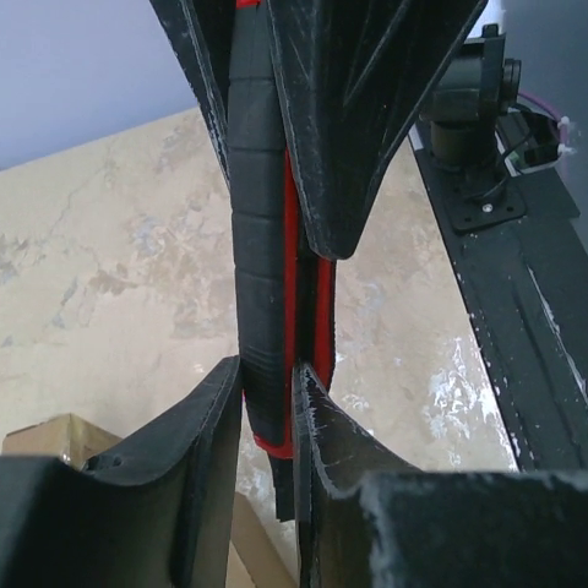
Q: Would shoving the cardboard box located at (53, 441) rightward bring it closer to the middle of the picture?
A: Yes
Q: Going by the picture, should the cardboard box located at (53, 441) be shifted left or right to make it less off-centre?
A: Right
